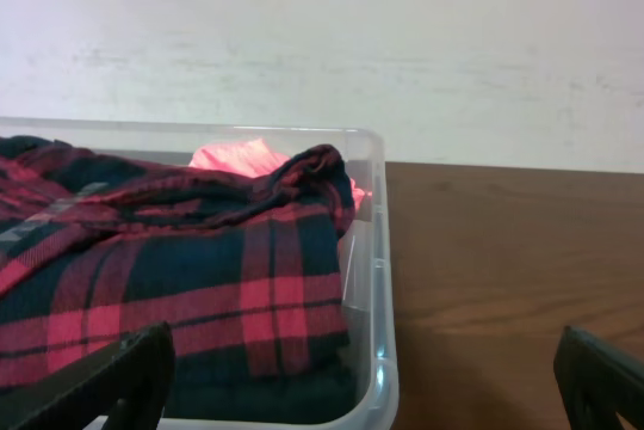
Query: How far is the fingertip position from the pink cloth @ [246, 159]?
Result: approximately 0.265 meters
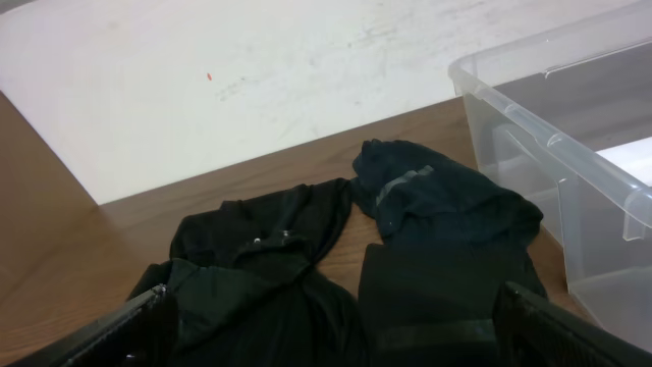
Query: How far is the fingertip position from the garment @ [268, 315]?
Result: approximately 0.170 meters
